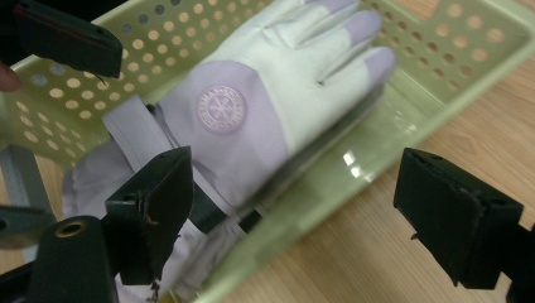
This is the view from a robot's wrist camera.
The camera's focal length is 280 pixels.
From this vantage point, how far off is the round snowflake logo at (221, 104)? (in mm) 164 millimetres
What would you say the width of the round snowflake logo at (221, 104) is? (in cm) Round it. 3 centimetres
